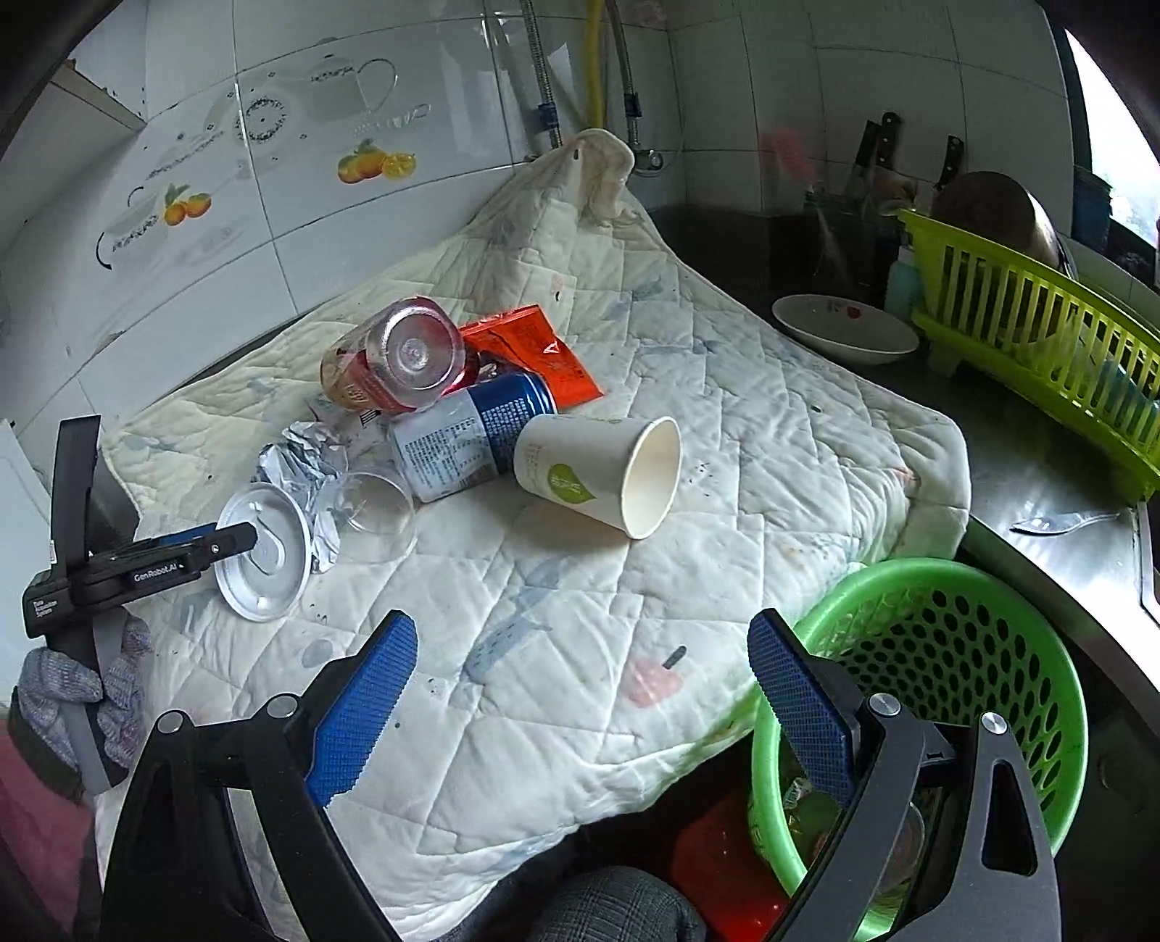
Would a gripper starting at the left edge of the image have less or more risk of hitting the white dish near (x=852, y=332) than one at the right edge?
less
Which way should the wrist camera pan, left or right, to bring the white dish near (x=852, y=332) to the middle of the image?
right
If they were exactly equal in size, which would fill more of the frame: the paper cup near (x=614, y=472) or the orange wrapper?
the paper cup
